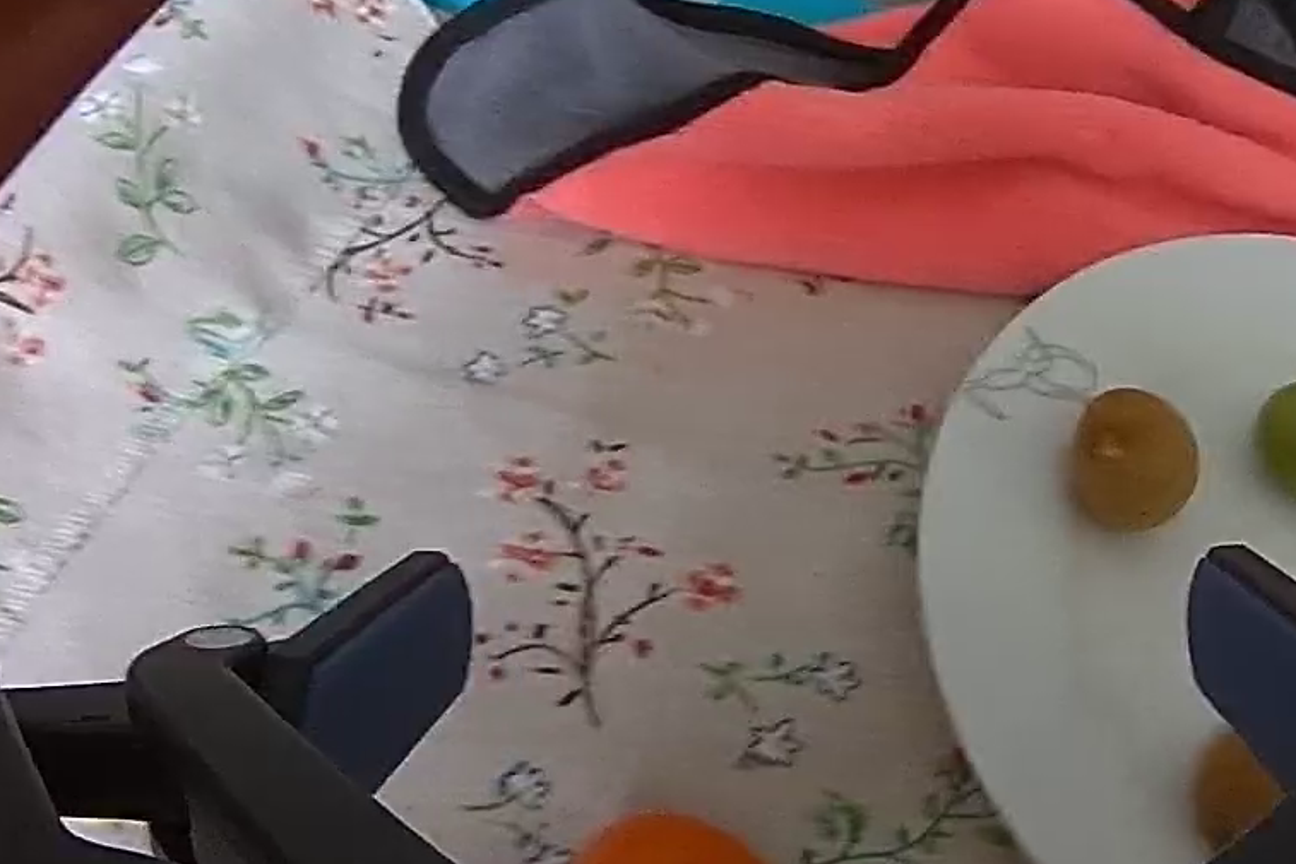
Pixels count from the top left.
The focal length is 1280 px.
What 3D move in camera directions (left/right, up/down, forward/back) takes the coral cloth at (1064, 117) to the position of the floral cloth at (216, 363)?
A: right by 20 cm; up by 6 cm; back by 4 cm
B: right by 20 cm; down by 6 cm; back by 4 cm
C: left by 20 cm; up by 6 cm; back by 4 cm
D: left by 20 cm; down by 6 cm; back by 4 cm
D
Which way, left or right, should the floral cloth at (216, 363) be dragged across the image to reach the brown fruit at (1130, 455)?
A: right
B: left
A
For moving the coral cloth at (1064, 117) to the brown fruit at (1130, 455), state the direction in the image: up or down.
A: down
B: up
A
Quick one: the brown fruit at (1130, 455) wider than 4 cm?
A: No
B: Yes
A
